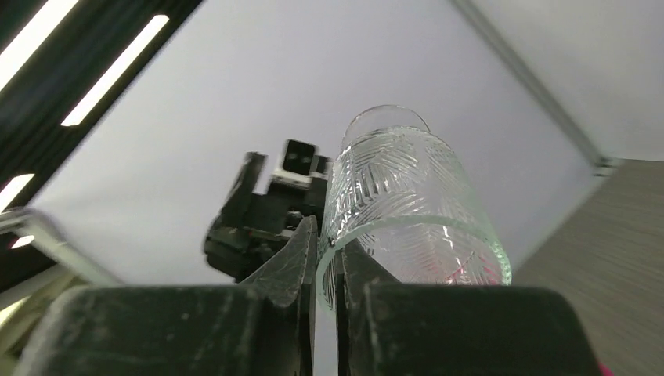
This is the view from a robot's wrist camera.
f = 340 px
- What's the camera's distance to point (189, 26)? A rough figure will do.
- roughly 0.70 m
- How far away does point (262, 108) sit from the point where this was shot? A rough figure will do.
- roughly 0.75 m
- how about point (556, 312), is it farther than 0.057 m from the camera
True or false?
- false
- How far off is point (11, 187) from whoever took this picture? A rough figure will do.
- roughly 2.32 m
